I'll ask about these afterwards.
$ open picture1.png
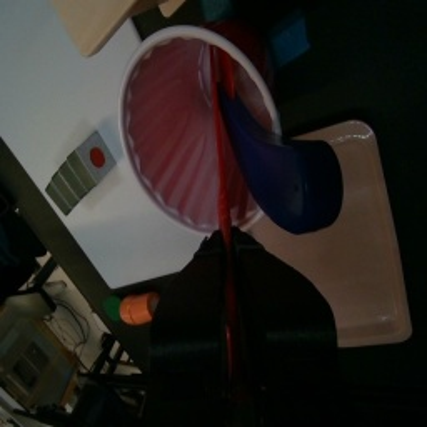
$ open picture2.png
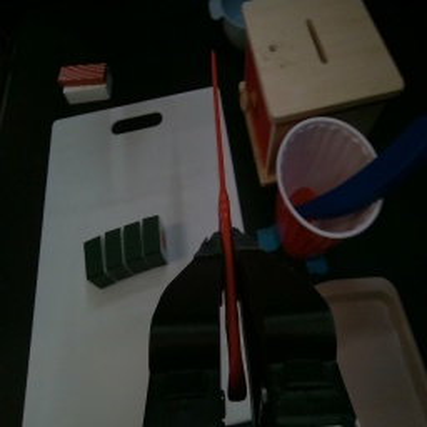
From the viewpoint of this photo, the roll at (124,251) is 29.0 cm away.
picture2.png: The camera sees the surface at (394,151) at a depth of 22.0 cm.
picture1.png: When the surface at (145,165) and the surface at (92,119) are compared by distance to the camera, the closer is the surface at (145,165).
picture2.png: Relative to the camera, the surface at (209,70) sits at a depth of 43.4 cm.
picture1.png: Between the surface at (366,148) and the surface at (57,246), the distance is 47.5 cm.
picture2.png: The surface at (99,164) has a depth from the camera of 37.6 cm.
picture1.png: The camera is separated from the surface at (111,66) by 25.0 cm.
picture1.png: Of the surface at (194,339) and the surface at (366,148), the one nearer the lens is the surface at (194,339).
